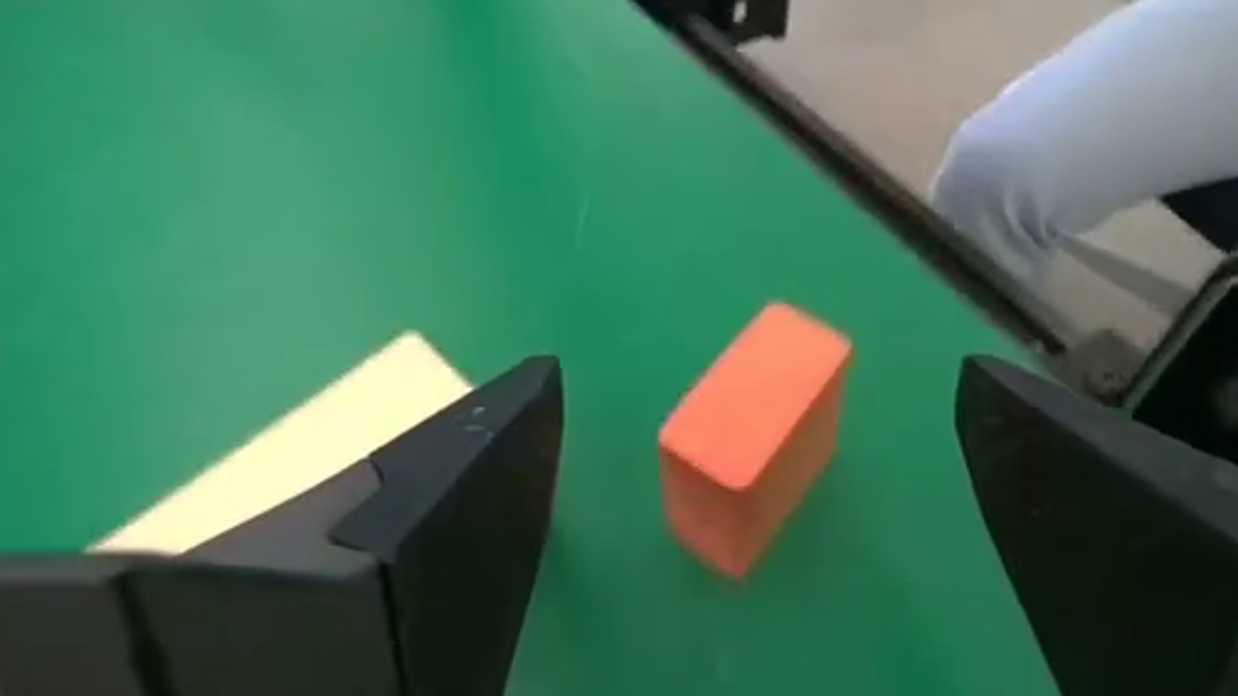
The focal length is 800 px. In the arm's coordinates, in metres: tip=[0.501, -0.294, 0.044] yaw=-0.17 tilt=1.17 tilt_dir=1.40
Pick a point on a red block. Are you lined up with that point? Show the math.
Red block: pixel (753, 430)
Spot straight below the gripper: (758, 418)
Offset right in the image ≈ -0.001 m
Offset up in the image ≈ -0.002 m
Image right, in the arm's axes = (cos(yaw), sin(yaw)) = (cos(-0.17), sin(-0.17)) = (0.986, -0.169)
Image up, in the arm's axes = (-sin(yaw), cos(yaw)) = (0.169, 0.986)
Move = offset right × image right + offset up × image up = -0.001 × (0.986, -0.169) + (-0.002) × (0.169, 0.986) = (-0.001, -0.002) m
Target = tip + move = (0.501, -0.294) + (-0.001, -0.002) = (0.500, -0.296) m
Distance to move = √((-0.001)² + (-0.002)²) = 0.002 m
Lined up (within 0.02 m)? 0.002 < 0.02, so yes
